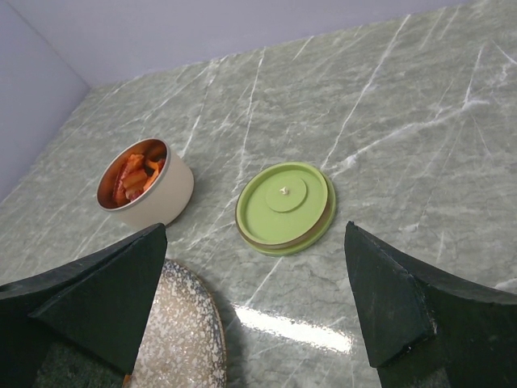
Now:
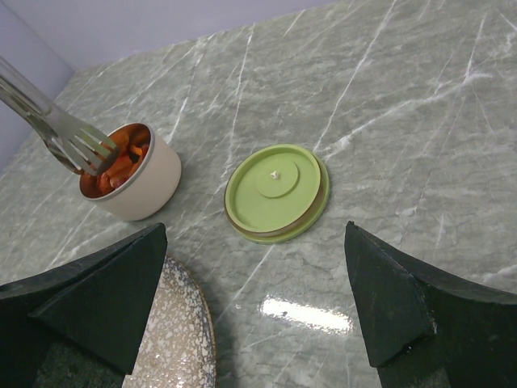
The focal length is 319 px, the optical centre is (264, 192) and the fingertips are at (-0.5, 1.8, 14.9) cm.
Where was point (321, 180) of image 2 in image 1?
[328, 196]
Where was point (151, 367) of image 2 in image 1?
[162, 372]
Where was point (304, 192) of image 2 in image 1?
[311, 208]
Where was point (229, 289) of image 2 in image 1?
[238, 299]
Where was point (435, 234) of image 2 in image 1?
[435, 250]
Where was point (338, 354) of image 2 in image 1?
[344, 362]
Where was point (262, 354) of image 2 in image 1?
[270, 361]
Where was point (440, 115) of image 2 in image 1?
[441, 138]
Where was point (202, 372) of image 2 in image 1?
[212, 377]
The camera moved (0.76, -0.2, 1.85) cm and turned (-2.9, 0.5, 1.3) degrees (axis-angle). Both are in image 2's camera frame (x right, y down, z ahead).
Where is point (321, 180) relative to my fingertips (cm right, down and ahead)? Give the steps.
Match in image 1: (328, 196)
Lens distortion: small
With the camera's turn undone = (328, 196) rotated by (2.9, -0.5, -1.3) degrees = (325, 178)
Parallax in x = 325 - 321 = 4 px, too small to triangulate
Depth ≈ 30.4 cm
Right of the camera = (x - centre x) · depth / focal length = (321 - 264) · 30.4 / 319 = 5.4 cm
Down from the camera = (y - centre y) · depth / focal length = (180 - 192) · 30.4 / 319 = -1.1 cm
From the fingertips = (right, down, depth) - fingertips = (5.4, -1.1, 30.4) - (-0.5, 1.8, 14.9) = (5.9, -2.9, 15.5) cm
Would closing now pinch that exact spot? no
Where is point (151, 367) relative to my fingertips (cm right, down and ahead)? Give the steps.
Match in image 1: (162, 372)
Lens distortion: small
With the camera's turn undone = (162, 372) rotated by (2.9, -0.5, -1.3) degrees = (166, 354)
Parallax in x = 166 - 151 = 15 px
Pixels from centre = 166 - 264 = -98 px
Depth = (focal length · move right - pixels from centre · move ahead) / parallax = (319 · 0.76 - (-98) · 1.85) / 15 = (242.44 - (-181.3)) / 15 = 423.74 / 15 = 28.2 cm
Right of the camera ≈ -10.1 cm
Down from the camera ≈ 15.7 cm
From the fingertips = (right, down, depth) - fingertips = (-10.1, 15.7, 28.2) - (-0.5, 1.8, 14.9) = (-9.6, 13.9, 13.3) cm
Would closing now pinch that exact spot? no
